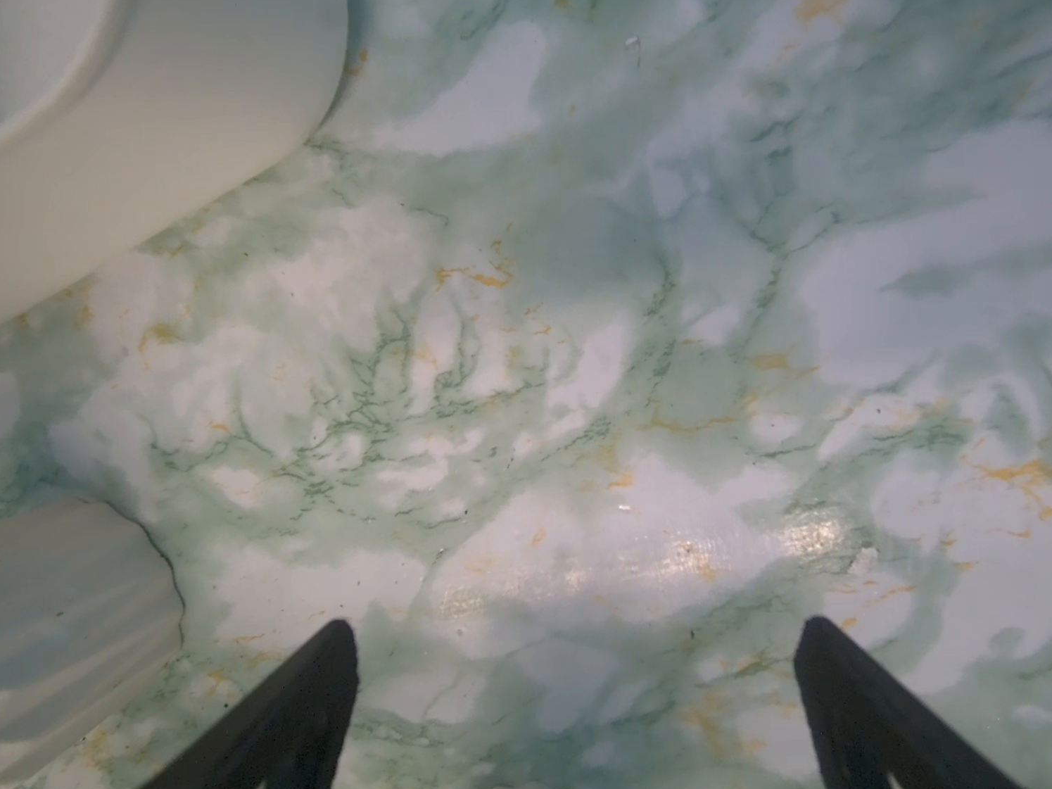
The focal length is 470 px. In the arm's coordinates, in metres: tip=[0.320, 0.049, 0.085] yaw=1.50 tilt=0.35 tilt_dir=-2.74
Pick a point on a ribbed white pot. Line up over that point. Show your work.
Ribbed white pot: at (22, 621)
Going straight down, the gripper lands at: (602, 496)
Error right in the picture ~ -0.204 m
Error up in the picture ~ -0.042 m
Picture right, in the arm's axes = (cos(yaw), sin(yaw)) = (cos(1.50), sin(1.50)) = (0.071, 0.997)
Picture up, in the arm's axes = (-sin(yaw), cos(yaw)) = (-0.997, 0.071)
Move = error right * picture right + error up * picture up = -0.204 * (0.071, 0.997) + (-0.042) * (-0.997, 0.071) = (0.027, -0.206) m
Goal = tip + move = (0.320, 0.049) + (0.027, -0.206) = (0.347, -0.157) m
Length of the move = sqrt(0.027**2 + (-0.206)**2) = 0.208 m
Lined up to begin with (within 0.02 m)? 0.208 >= 0.02, so no
